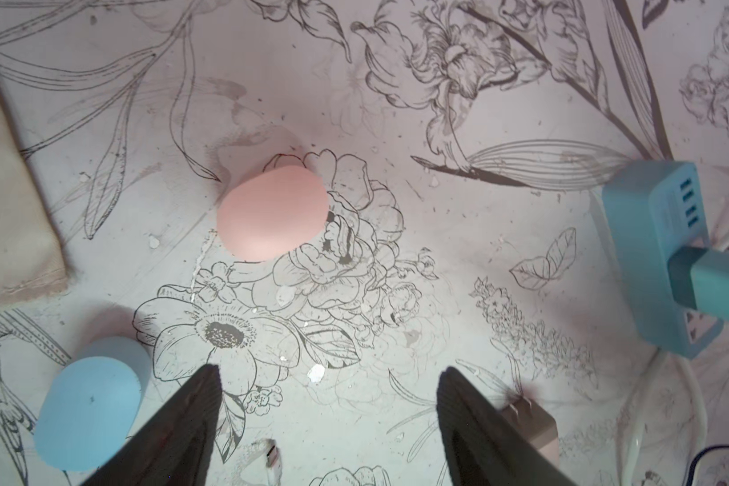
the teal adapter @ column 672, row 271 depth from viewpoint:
22.4 centimetres
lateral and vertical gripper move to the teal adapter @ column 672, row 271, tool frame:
right: 25.6 centimetres, down: 4.9 centimetres
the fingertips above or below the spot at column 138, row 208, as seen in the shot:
below
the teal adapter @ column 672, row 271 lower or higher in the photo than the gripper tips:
higher
